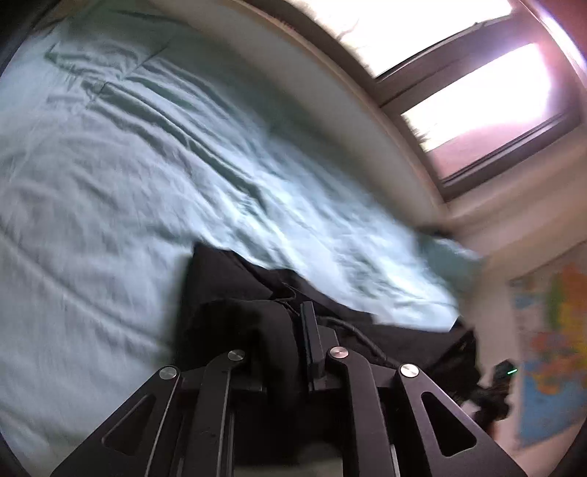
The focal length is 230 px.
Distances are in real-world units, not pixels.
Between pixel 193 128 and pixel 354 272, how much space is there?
481 millimetres

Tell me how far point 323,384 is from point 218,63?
0.624 m

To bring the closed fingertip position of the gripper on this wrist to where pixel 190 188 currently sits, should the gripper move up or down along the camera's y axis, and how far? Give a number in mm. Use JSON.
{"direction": "up", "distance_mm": 129}

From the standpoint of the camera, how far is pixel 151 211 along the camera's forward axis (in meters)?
0.258

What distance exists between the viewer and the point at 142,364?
19.2 centimetres

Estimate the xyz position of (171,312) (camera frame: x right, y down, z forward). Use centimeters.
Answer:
(-14.4, 7.6, 24.2)

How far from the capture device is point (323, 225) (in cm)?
51.3

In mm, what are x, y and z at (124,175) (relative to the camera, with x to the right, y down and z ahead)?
(-227, -102, 236)

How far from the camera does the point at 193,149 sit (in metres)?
0.327

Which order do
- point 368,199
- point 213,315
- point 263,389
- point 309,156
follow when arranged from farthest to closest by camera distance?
point 368,199
point 309,156
point 213,315
point 263,389

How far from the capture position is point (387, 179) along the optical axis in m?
0.739

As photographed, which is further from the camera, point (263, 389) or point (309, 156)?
point (309, 156)

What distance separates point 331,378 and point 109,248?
269 mm

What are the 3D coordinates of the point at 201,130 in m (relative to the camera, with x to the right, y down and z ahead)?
(-0.160, -0.216, 0.343)

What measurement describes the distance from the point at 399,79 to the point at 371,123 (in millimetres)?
214

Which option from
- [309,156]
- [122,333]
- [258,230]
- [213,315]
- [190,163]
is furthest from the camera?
[309,156]

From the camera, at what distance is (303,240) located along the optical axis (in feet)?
1.488

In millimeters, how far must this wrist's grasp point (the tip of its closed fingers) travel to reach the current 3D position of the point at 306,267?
310

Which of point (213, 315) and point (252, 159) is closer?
point (213, 315)

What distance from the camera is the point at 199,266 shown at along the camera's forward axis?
10.40 inches

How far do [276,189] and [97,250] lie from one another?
341 mm

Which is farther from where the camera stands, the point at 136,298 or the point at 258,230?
the point at 258,230

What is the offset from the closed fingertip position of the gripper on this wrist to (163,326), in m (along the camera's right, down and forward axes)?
(-0.150, 0.056, 0.098)

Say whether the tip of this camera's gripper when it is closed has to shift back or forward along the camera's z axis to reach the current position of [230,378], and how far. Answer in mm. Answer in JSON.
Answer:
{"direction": "back", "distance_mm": 62}

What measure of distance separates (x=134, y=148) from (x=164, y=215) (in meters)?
0.122

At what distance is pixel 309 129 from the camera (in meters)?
0.564

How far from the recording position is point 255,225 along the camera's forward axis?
384 millimetres
